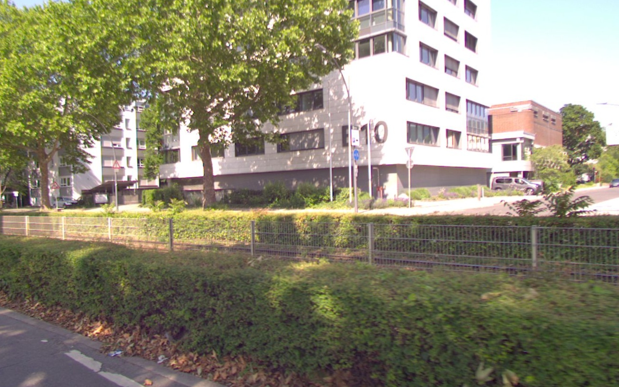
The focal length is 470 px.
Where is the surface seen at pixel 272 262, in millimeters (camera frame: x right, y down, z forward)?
(-746, 1362, 9447)

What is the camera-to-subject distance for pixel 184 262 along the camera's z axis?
1043 cm

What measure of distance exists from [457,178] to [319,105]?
595 inches

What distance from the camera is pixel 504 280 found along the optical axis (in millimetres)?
7214

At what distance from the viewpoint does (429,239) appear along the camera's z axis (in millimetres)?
10320

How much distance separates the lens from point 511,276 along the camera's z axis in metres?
7.65

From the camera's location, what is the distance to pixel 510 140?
2298 inches

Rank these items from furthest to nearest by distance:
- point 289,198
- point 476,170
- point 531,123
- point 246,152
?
point 531,123 → point 476,170 → point 246,152 → point 289,198

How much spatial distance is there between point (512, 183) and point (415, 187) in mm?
16070

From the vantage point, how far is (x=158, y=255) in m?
10.5

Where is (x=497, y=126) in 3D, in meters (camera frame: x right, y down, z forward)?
(24.83, -8.62, 64.45)

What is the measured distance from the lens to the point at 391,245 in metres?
10.7

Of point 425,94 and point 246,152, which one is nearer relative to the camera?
point 425,94

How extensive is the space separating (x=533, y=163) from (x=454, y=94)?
20959 mm

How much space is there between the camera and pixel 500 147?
5918cm

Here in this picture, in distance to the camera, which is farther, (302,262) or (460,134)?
(460,134)

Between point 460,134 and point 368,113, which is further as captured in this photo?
point 460,134

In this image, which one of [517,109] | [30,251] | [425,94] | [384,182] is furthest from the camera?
[517,109]

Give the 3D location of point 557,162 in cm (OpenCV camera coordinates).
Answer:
(2917, -356, 5806)

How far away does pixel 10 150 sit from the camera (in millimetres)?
45381

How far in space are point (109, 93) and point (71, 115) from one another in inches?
655

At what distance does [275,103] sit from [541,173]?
4127cm

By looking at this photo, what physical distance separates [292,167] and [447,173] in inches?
567
